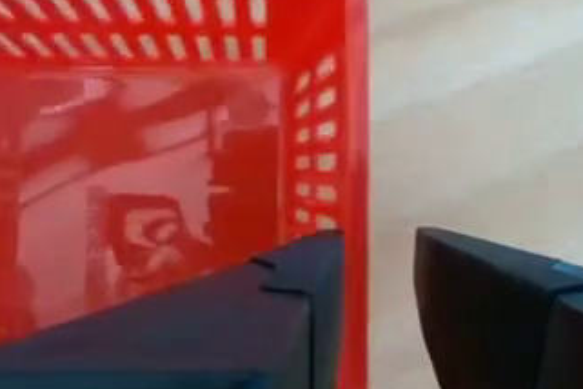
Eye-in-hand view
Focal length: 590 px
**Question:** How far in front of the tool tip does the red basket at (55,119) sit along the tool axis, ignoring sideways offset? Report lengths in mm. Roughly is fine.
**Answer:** 67

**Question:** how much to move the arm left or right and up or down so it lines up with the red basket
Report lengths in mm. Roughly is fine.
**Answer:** left: 87; up: 9

